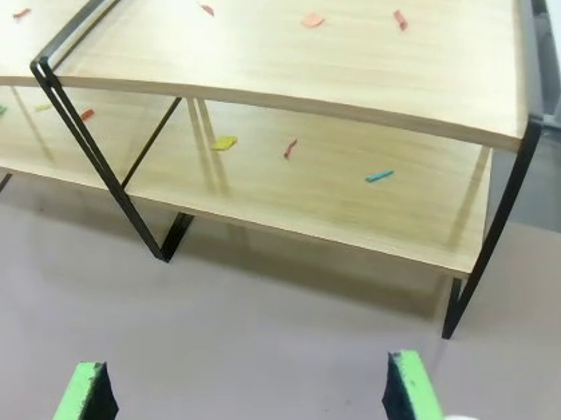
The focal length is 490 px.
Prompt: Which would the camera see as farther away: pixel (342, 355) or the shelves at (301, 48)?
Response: pixel (342, 355)

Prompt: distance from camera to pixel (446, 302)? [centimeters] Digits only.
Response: 58.4

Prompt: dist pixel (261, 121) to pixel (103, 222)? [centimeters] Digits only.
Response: 32.3

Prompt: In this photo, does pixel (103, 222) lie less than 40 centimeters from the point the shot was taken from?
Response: No.

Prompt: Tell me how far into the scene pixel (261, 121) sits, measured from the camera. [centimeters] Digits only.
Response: 58.4

